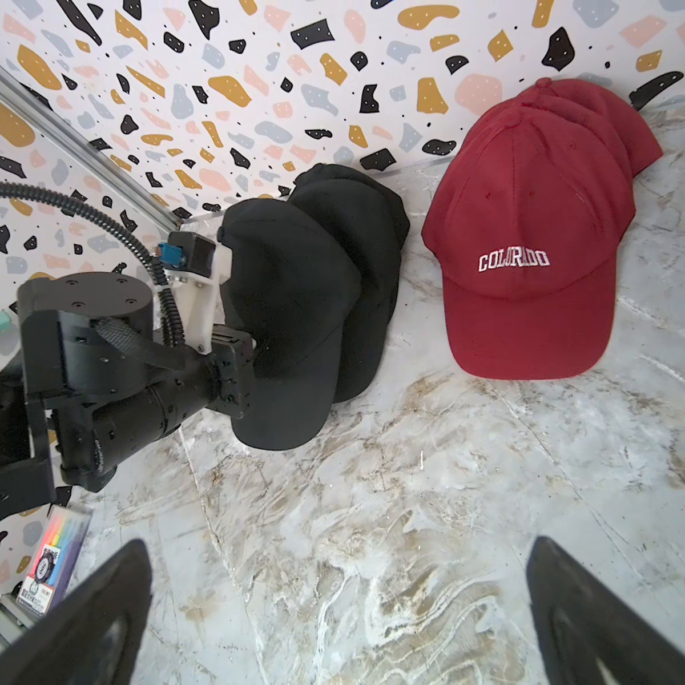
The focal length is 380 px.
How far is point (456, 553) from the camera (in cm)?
35.7
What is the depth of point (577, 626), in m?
0.076
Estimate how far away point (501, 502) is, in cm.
35.5
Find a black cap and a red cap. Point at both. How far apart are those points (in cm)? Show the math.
Black cap: pixel (293, 286), depth ~ 41.6 cm
Red cap: pixel (528, 220), depth ~ 36.4 cm
Offset across the image ~ 23.6 cm
Depth offset = 41.6 - 36.4 = 5.2 cm
Straight-line distance = sqrt(offset across the image**2 + depth offset**2) = sqrt(23.6**2 + 5.2**2) = 24.2 cm
